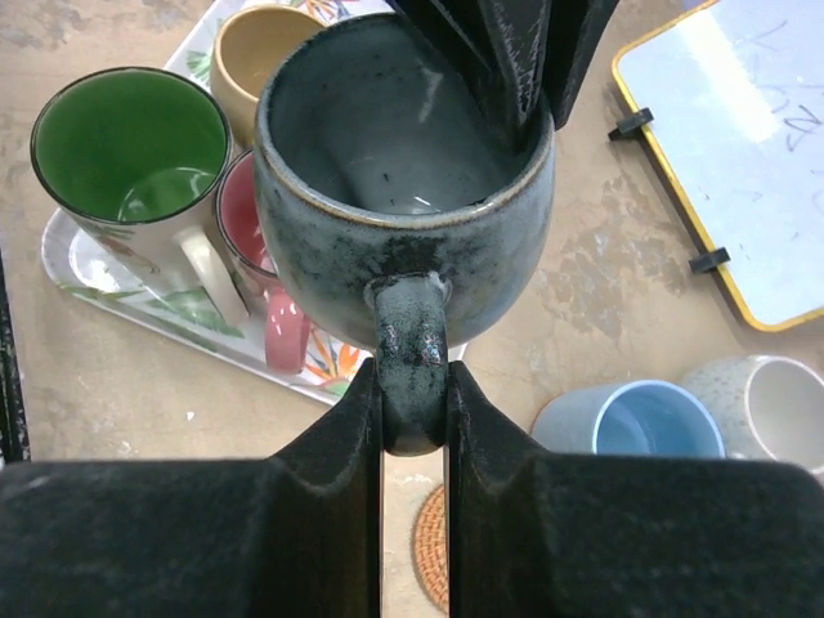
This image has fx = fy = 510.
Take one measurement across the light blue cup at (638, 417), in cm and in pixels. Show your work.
Actual size: about 11.3 cm
Endpoints: (539, 414), (713, 420)
Size in pixels = sqrt((713 - 539)^2 + (420 - 414)^2) = 174 px
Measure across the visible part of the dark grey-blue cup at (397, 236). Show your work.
Actual size: about 8.6 cm
Endpoints: (254, 160), (515, 298)
Size in pixels = sqrt((515 - 254)^2 + (298 - 160)^2) = 295 px
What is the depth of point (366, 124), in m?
0.180
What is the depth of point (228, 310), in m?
0.294
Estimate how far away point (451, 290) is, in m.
0.137
